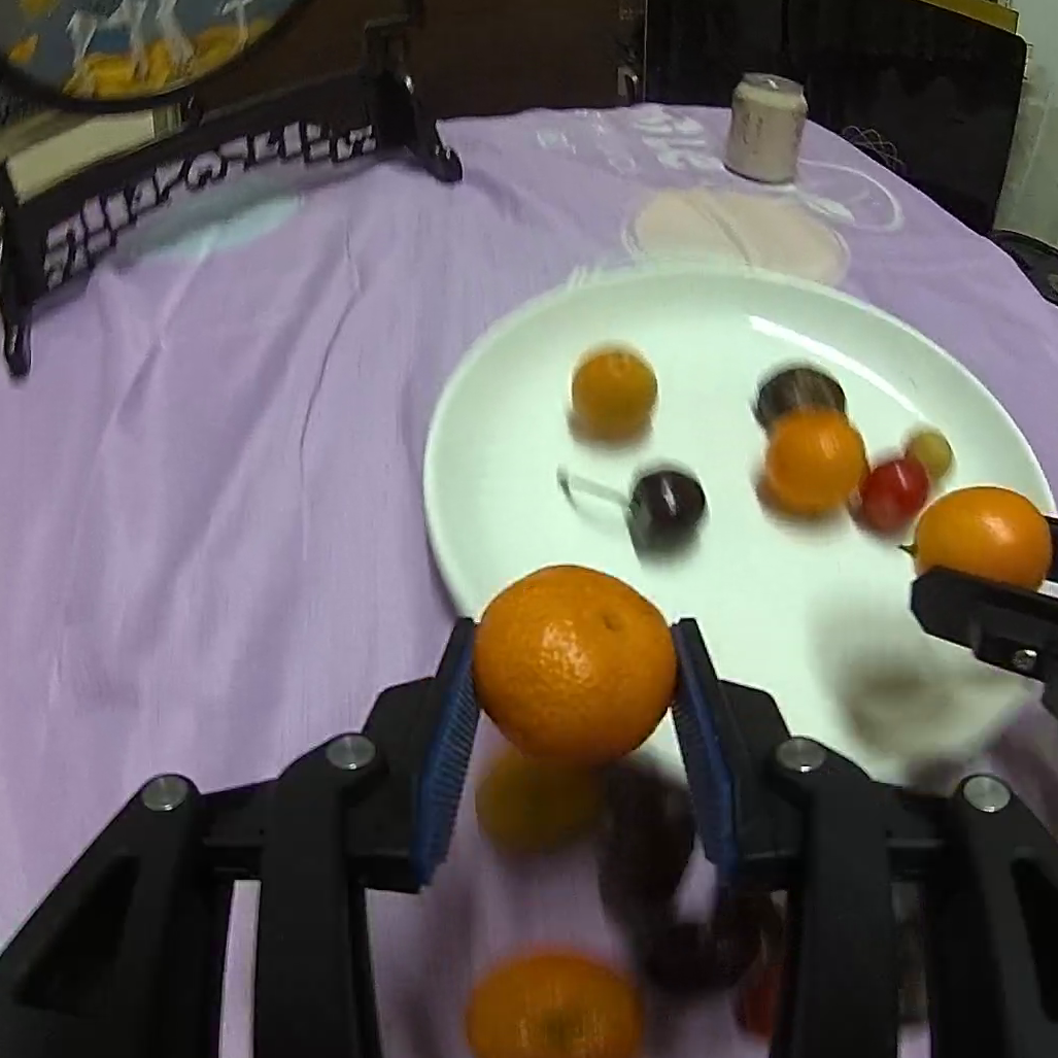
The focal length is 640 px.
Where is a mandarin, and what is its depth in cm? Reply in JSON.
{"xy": [573, 662], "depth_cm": 10.2}
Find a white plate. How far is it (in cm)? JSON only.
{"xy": [491, 395], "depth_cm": 25.6}
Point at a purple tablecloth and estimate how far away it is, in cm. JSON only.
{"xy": [160, 540], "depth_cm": 22.4}
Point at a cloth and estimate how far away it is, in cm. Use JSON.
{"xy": [418, 1003], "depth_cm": 12.6}
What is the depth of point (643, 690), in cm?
10.4
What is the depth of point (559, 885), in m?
0.154
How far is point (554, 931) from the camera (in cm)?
14.4
